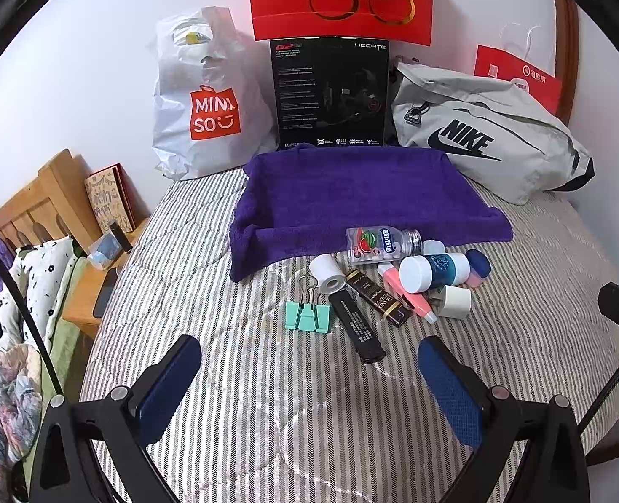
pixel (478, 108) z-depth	0.336 metres
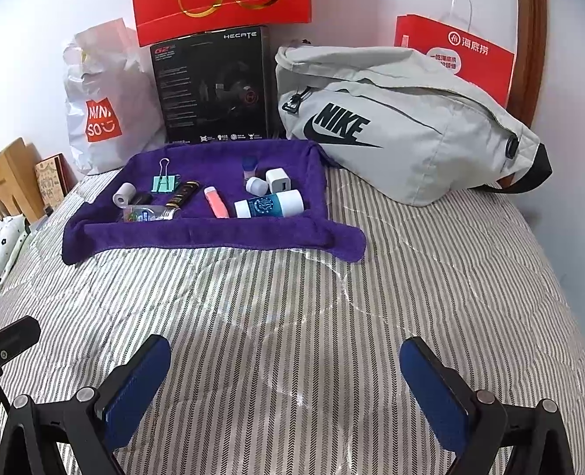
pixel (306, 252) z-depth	0.290 metres
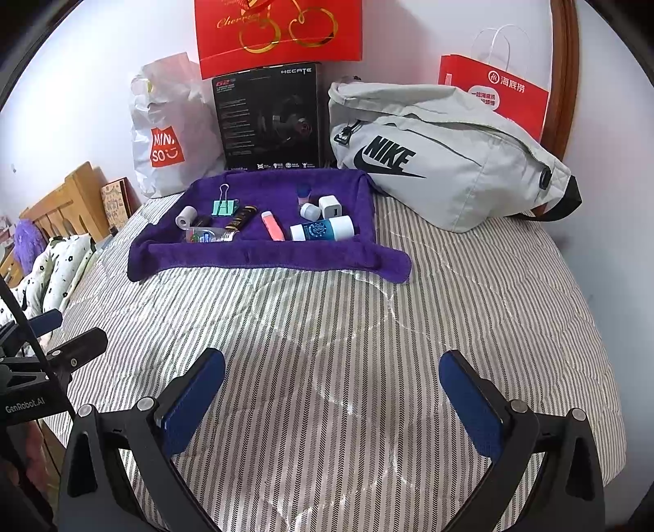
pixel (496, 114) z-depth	0.234 metres
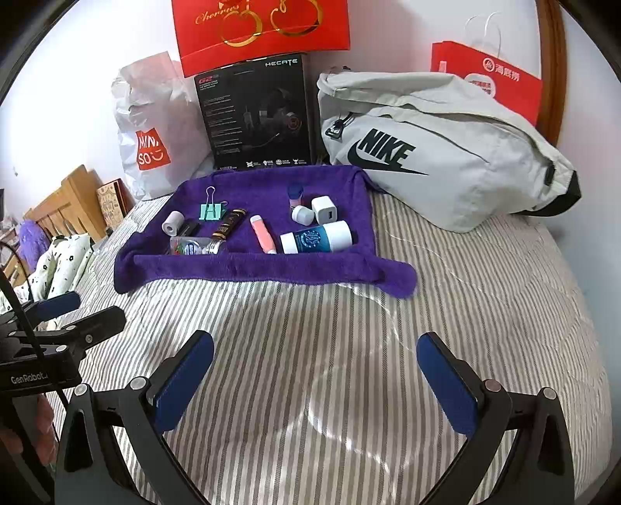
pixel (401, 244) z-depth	0.286 metres
